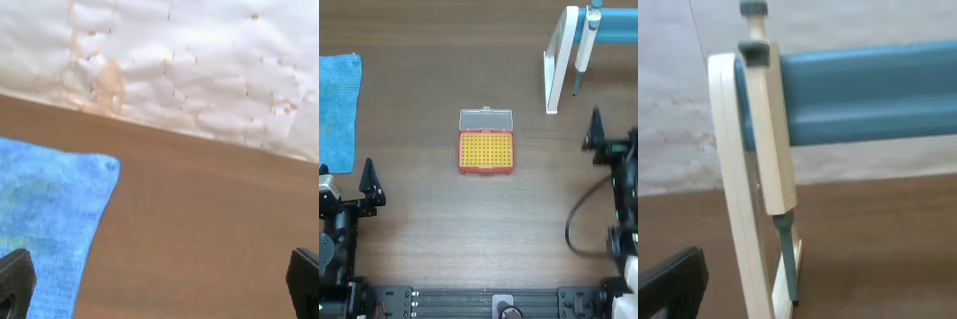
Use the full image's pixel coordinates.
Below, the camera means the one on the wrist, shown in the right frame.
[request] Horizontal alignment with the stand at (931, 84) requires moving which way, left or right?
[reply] right
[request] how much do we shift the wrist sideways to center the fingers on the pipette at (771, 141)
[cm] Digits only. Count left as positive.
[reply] 5.2
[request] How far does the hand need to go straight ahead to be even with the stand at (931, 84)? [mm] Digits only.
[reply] 149
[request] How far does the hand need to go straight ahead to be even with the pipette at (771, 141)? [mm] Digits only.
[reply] 119
